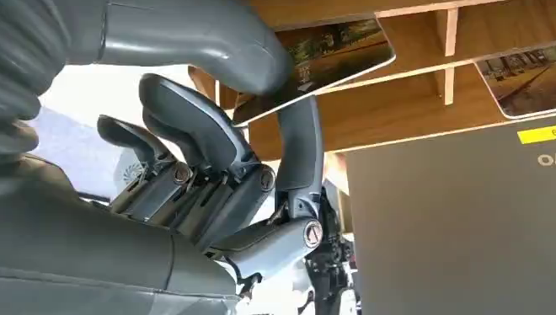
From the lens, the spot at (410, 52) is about 147 millimeters away.
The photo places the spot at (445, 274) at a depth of 256 millimeters.
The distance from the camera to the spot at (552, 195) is 258 millimeters.
